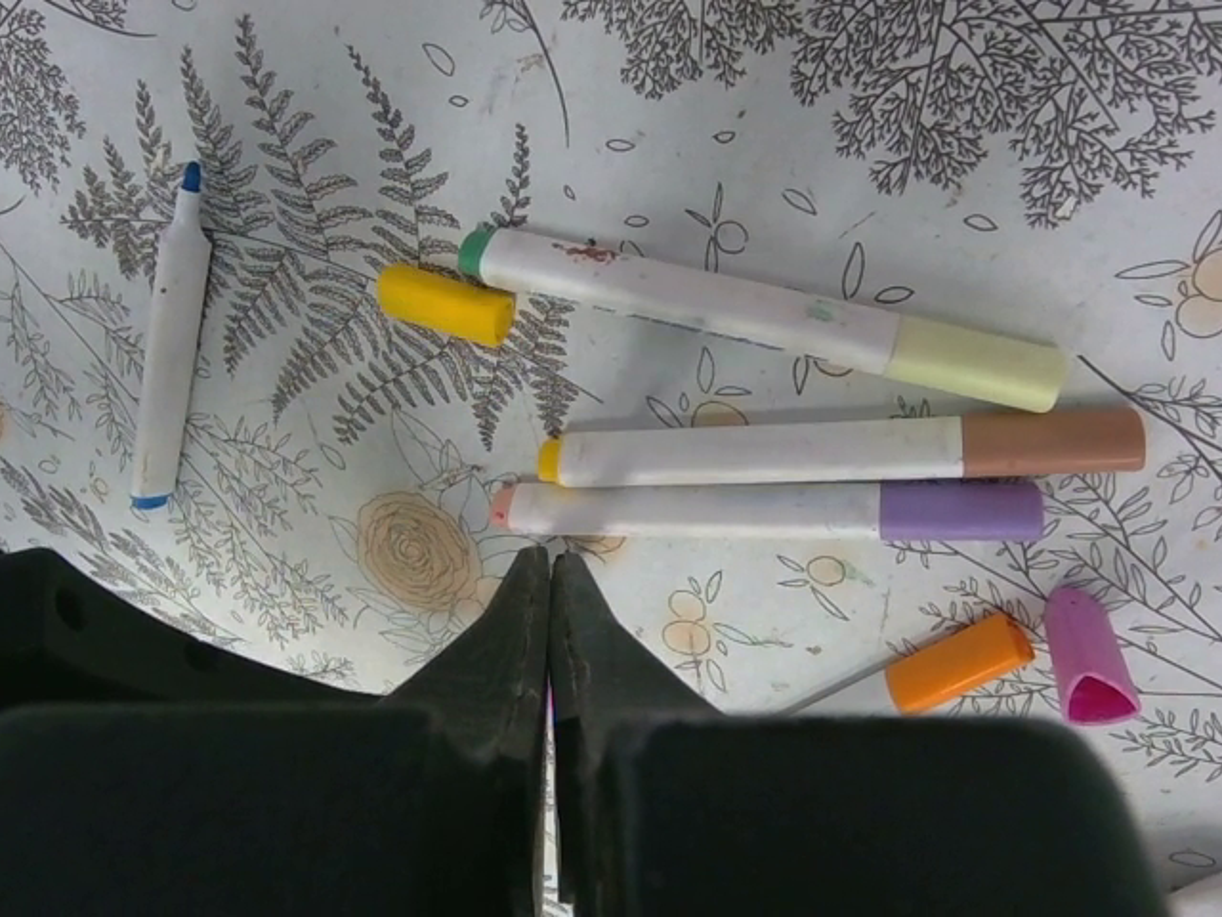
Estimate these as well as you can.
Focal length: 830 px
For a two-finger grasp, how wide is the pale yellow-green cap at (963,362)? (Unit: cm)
1.2 cm
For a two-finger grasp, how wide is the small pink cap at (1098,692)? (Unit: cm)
1.3 cm
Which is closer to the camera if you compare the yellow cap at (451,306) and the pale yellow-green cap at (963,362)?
The pale yellow-green cap
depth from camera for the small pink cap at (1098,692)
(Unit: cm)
15.5 cm
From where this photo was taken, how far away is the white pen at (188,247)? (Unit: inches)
8.3 in
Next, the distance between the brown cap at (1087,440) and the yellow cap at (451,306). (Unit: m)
0.133 m
